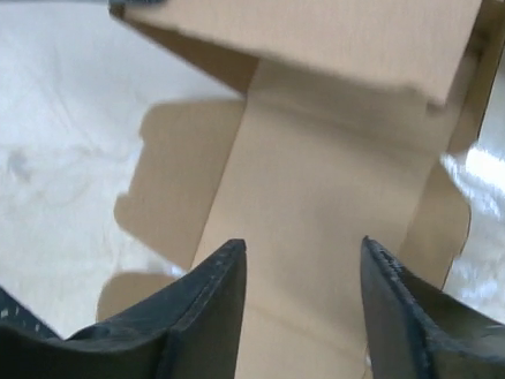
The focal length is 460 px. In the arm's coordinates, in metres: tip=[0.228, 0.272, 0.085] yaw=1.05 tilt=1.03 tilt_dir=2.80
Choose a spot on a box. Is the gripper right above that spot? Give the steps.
Box: pixel (356, 25)
Where the gripper would land: (346, 248)
Gap right in the image ≈ 0.025 m
Gap up in the image ≈ 0.059 m
Image right, in the arm's axes = (cos(yaw), sin(yaw)) = (cos(1.05), sin(1.05)) = (0.498, 0.867)
Image up, in the arm's axes = (-sin(yaw), cos(yaw)) = (-0.867, 0.498)
Move = gap right × image right + gap up × image up = 0.025 × (0.498, 0.867) + 0.059 × (-0.867, 0.498) = (-0.039, 0.051) m
Target = tip + move = (0.228, 0.272) + (-0.039, 0.051) = (0.189, 0.323) m
Distance to move = √((-0.039)² + 0.051²) = 0.064 m
Lined up (within 0.02 m)? 0.064 ≥ 0.02, so no
